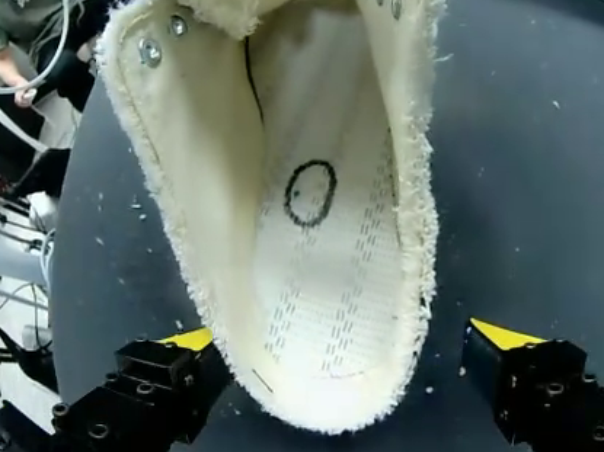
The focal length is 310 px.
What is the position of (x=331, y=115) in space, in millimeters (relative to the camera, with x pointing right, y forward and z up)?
(13, 147, 55)

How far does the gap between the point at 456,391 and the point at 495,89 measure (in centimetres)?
17.2

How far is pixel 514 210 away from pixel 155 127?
0.159m

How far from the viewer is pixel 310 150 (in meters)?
0.144

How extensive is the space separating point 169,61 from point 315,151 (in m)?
0.079

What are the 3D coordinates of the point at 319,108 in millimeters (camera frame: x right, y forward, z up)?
(8, 150, 60)

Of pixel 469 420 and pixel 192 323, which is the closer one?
pixel 469 420

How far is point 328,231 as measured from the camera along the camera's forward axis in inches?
5.14

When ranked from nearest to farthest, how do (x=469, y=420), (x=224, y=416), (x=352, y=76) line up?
(x=469, y=420), (x=224, y=416), (x=352, y=76)

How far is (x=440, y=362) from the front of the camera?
11.7 cm

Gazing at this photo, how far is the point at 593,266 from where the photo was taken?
0.108 metres

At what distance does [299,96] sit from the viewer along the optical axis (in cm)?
15.5

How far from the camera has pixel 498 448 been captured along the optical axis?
97mm

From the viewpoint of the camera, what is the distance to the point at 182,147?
0.312 feet

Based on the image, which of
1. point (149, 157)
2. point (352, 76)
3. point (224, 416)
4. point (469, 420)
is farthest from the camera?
point (352, 76)

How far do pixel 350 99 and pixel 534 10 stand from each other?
21.1cm

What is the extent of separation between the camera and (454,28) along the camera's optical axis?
16.4 cm

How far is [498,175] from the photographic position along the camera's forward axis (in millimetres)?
133

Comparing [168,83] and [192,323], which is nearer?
[168,83]

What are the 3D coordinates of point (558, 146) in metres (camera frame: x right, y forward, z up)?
(0.148, 0.129, 0.048)

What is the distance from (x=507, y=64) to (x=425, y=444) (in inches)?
9.03

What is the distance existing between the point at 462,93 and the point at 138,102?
0.163 meters
